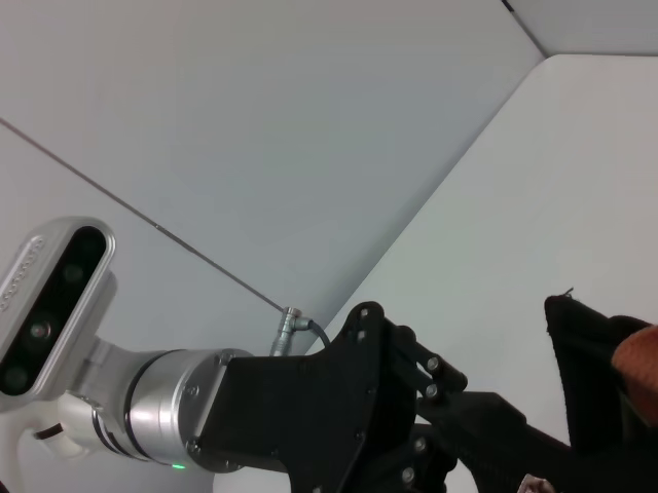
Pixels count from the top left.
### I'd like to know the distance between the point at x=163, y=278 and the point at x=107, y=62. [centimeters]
About 23.3 centimeters apart.

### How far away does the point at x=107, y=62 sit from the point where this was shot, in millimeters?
Depth: 605 millimeters.

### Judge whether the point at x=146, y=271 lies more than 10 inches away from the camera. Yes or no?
Yes.

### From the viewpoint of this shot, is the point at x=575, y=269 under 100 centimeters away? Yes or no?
Yes.

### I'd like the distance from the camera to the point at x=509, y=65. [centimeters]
74.8 centimeters from the camera.

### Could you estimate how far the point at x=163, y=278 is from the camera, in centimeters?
Estimated at 69.4 centimeters.

